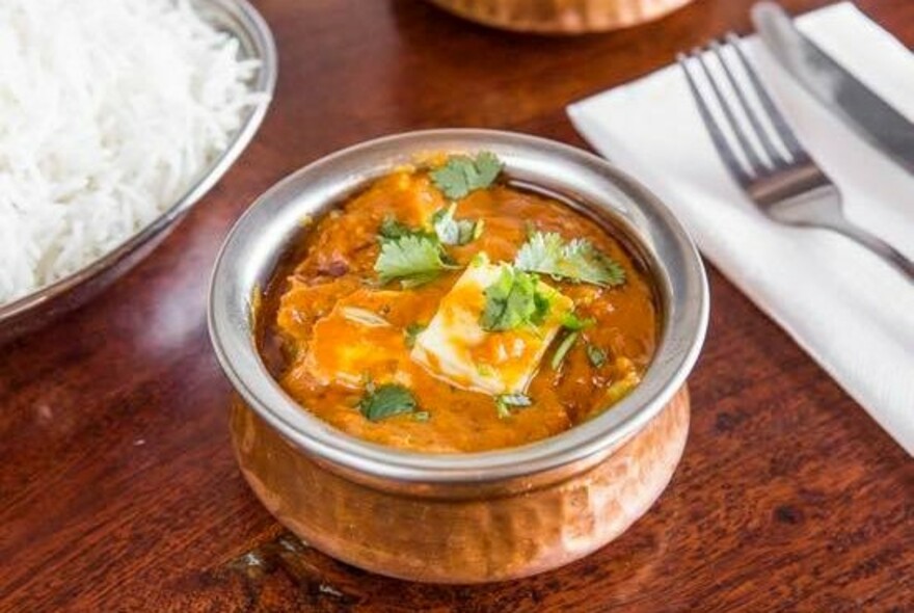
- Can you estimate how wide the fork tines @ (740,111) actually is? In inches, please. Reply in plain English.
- To grasp the fork tines @ (740,111), the gripper must open about 0.9 in.
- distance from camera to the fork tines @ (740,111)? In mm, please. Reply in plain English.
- The distance between the lens and the fork tines @ (740,111) is 644 mm.
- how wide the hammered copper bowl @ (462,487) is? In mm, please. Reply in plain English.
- To grasp the hammered copper bowl @ (462,487), the gripper must open about 114 mm.
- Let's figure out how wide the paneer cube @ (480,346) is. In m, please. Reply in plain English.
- The estimated width of the paneer cube @ (480,346) is 0.033 m.
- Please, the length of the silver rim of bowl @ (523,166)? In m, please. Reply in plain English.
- The actual length of the silver rim of bowl @ (523,166) is close to 0.129 m.
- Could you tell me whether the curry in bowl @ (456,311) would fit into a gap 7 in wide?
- Yes.
